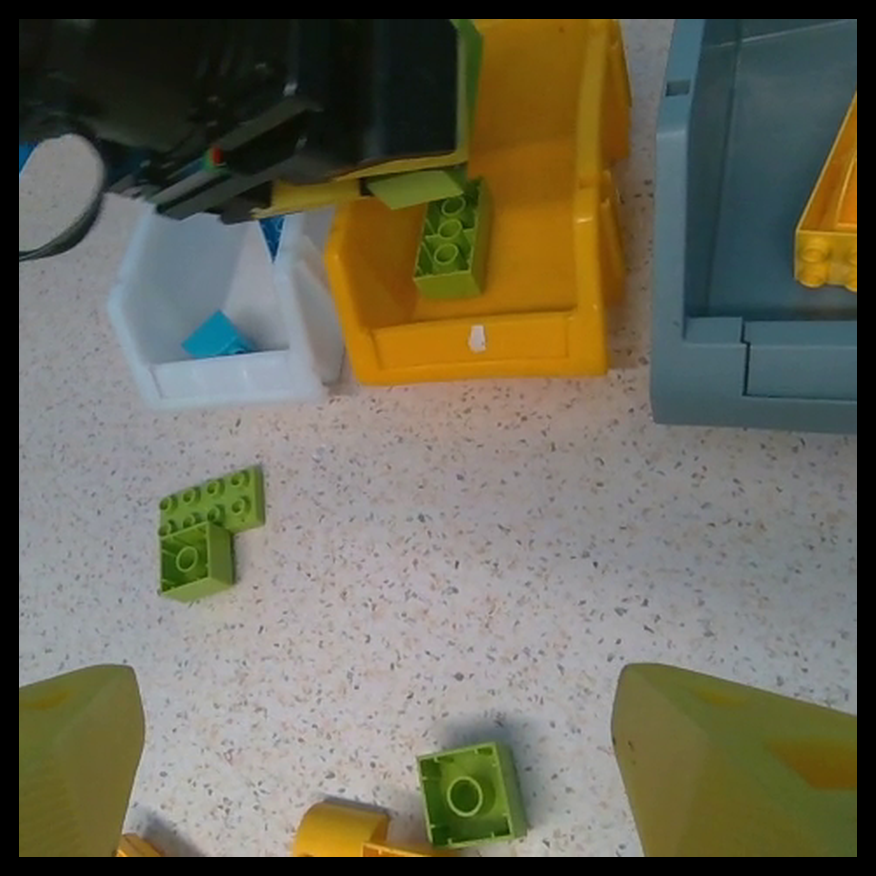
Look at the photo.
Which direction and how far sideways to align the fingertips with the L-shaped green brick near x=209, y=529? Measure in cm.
Seen from the wrist camera, the L-shaped green brick near x=209, y=529 is offset from the fingertips by 8.2 centimetres left.
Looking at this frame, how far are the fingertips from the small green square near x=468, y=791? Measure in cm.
From the end effector fingertips to the small green square near x=468, y=791 it is 18.6 centimetres.
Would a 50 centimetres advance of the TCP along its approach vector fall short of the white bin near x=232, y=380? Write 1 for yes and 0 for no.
0
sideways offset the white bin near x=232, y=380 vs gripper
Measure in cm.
Centering the tool tip on the white bin near x=232, y=380 calls for a sideways translation of 7.3 centimetres left.
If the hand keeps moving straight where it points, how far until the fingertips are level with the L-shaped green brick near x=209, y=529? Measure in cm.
Along where the gripper points, the separation between its tips and the L-shaped green brick near x=209, y=529 is 22.5 centimetres.
